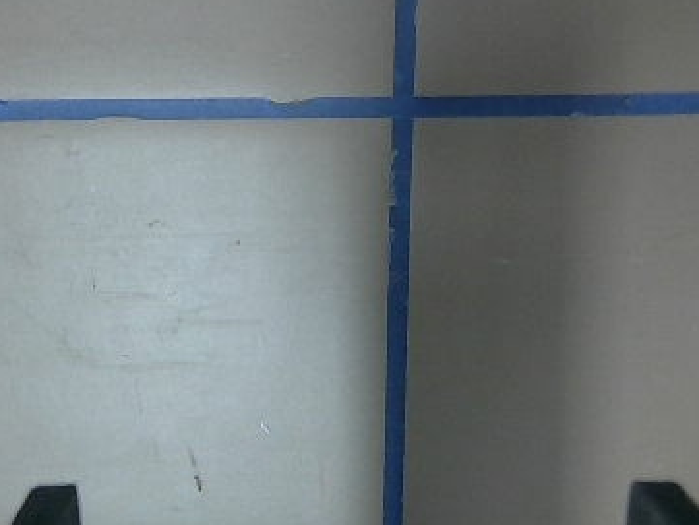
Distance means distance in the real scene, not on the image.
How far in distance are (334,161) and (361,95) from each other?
0.107ft

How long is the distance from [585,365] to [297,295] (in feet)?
0.475

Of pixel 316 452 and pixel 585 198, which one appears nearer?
pixel 585 198

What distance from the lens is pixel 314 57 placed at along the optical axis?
1.354 ft

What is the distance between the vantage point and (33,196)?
16.77 inches

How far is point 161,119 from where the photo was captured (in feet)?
1.372

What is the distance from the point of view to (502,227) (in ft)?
1.421

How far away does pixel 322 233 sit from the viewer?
43.2cm

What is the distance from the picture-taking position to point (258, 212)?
0.430 m

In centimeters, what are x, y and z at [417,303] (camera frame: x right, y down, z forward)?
(3.2, 2.0, 44.1)

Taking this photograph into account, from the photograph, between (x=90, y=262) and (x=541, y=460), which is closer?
(x=90, y=262)

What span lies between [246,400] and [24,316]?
0.118 metres

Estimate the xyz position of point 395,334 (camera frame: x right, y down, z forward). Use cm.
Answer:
(2.2, 3.5, 44.5)

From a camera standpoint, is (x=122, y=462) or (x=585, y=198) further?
(x=122, y=462)

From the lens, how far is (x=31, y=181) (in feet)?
1.392

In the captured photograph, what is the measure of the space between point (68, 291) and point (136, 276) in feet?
0.115

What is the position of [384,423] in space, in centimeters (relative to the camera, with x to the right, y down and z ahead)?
(1.7, 8.1, 45.7)

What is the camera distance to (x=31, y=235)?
1.413 ft

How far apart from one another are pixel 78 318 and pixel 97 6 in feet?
0.490

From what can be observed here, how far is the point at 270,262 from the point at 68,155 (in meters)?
0.108

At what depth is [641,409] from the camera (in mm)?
456
